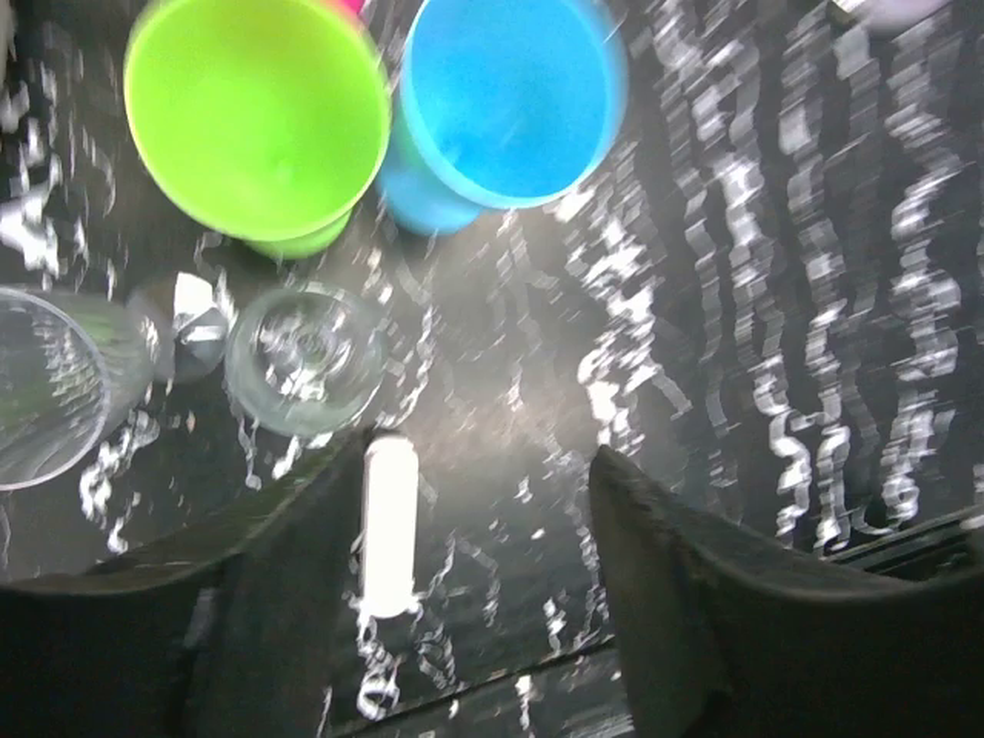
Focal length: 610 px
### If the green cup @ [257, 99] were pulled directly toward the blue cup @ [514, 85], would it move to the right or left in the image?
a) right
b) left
a

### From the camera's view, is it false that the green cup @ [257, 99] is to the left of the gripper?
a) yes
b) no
b

